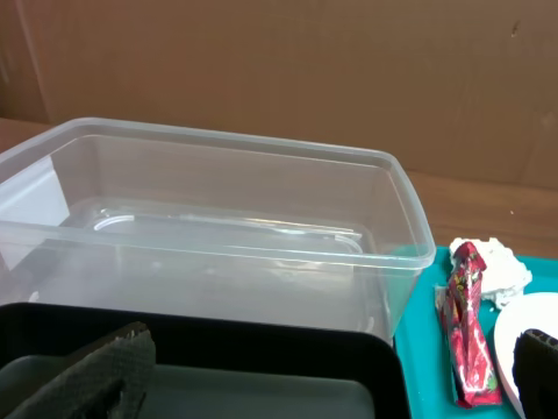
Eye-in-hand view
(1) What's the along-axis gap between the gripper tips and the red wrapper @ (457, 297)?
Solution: The fingertips would draw level with the red wrapper @ (457, 297) after a forward move of 18.2 centimeters.
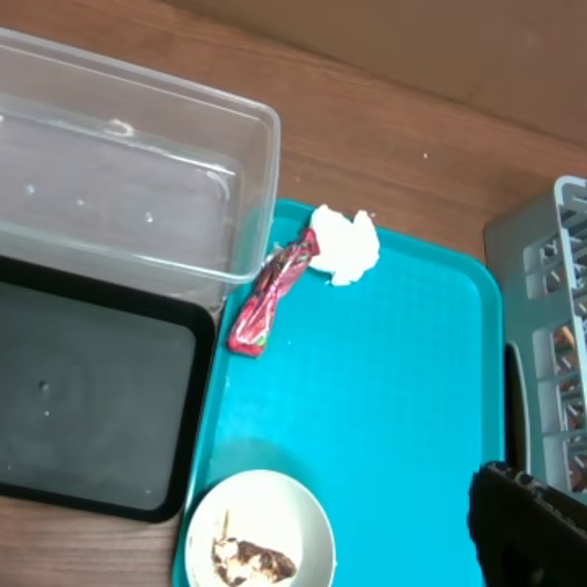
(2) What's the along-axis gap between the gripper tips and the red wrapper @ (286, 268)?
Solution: The fingertips would draw level with the red wrapper @ (286, 268) after a forward move of 40.0 centimeters.
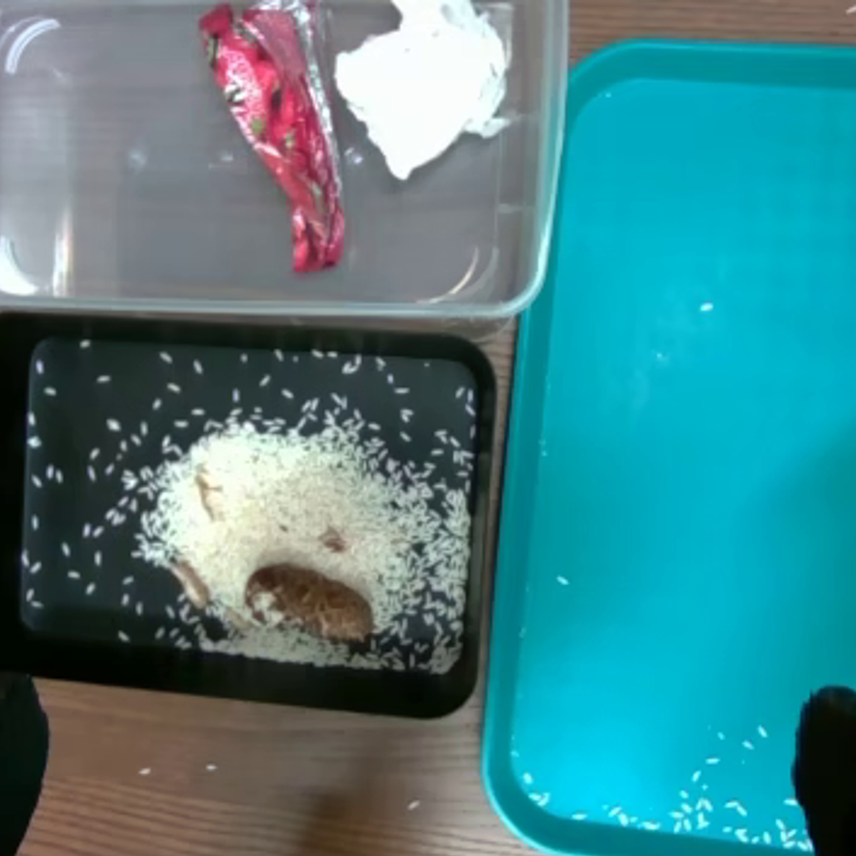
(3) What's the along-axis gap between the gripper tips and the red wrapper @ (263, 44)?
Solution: The fingertips would draw level with the red wrapper @ (263, 44) after a forward move of 35.7 centimeters.
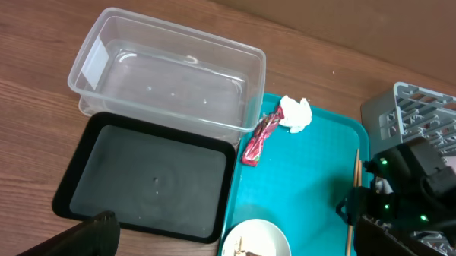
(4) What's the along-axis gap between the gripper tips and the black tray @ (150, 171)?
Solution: The fingertips would draw level with the black tray @ (150, 171) after a forward move of 31.2 centimeters.
